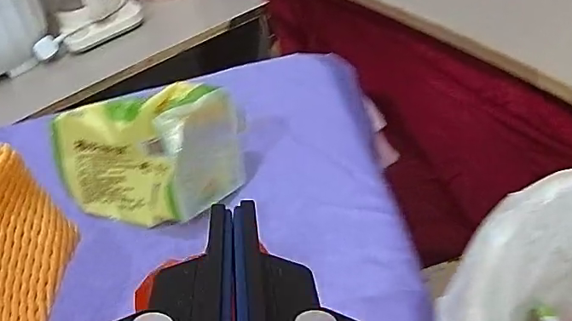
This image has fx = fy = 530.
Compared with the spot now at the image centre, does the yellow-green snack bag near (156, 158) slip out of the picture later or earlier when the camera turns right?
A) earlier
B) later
A
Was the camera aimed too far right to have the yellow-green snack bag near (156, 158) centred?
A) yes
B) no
A
